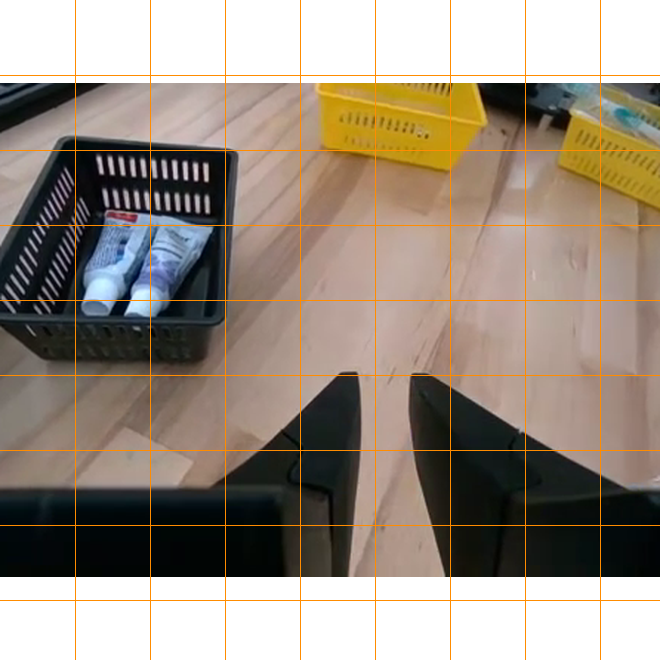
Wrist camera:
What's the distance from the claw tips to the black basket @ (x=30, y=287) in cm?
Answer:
Something like 22.8cm.
